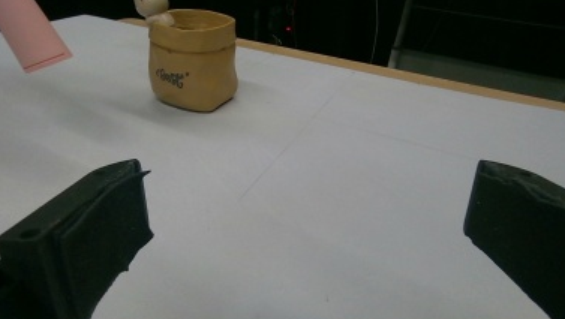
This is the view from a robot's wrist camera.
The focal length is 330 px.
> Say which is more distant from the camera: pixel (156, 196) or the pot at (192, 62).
The pot at (192, 62).
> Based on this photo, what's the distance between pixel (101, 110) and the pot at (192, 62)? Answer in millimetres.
103 mm.
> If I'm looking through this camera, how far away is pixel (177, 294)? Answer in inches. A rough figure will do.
6 in.
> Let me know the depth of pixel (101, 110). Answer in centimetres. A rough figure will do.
30 cm.
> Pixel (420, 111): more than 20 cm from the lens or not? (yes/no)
Yes.
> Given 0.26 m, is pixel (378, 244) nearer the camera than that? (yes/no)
Yes.
